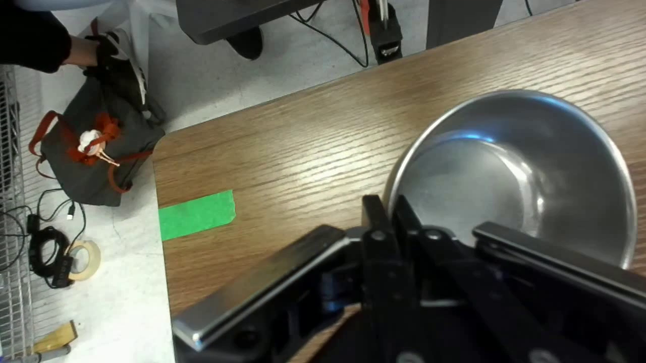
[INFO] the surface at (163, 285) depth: 99.5 centimetres.
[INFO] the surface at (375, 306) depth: 8.7 centimetres.
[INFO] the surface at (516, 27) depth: 24.5 centimetres.
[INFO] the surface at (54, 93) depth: 119.1 centimetres.
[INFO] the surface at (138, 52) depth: 96.9 centimetres.
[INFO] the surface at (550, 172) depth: 19.0 centimetres.
